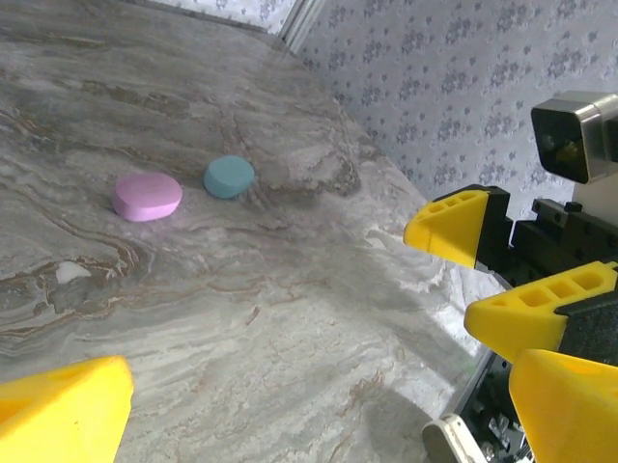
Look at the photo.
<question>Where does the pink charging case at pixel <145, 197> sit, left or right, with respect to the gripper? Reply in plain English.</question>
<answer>To center on the pink charging case at pixel <145, 197>, the arm must translate left.</answer>
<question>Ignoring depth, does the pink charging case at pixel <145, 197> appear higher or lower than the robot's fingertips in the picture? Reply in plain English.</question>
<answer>The pink charging case at pixel <145, 197> is higher in the picture.</answer>
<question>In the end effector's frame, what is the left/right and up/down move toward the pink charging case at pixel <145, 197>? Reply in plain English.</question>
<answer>The sideways and vertical offset from the gripper's axis to the pink charging case at pixel <145, 197> is 150 millimeters left and 42 millimeters down.</answer>
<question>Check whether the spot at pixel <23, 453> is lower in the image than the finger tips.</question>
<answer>Yes.</answer>
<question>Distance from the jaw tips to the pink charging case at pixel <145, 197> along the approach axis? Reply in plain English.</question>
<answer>The forward offset of the pink charging case at pixel <145, 197> from the gripper's fingertips along the gripper's axis is 238 millimeters.</answer>
